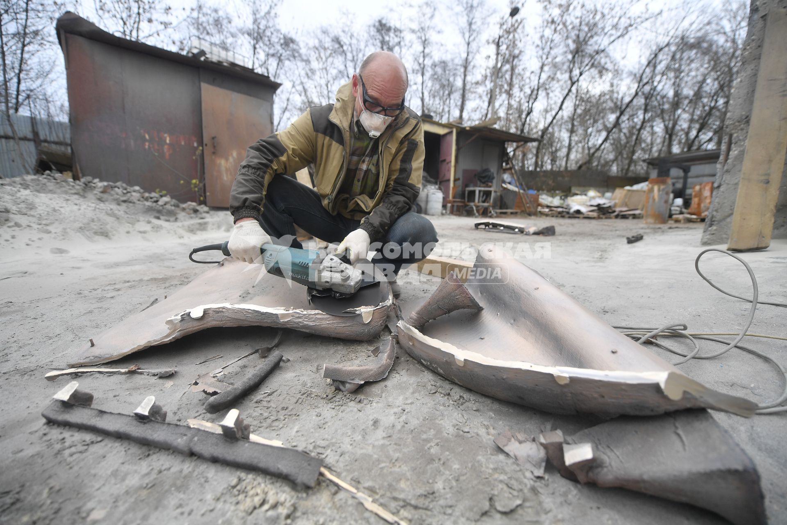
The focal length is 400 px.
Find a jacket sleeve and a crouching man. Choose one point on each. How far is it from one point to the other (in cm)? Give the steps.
Jacket sleeve: at (398, 186), depth ~ 152.7 cm
Crouching man: at (344, 176), depth ~ 149.9 cm
Gap across the image ~ 20.4 cm
Depth gap = 152.7 - 149.9 = 2.8 cm
Straight-line distance = sqrt(gap across the image**2 + depth gap**2) = sqrt(20.4**2 + 2.8**2) = 20.6 cm
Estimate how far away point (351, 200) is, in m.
1.556
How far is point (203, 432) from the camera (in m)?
0.774
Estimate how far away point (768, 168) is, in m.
2.159
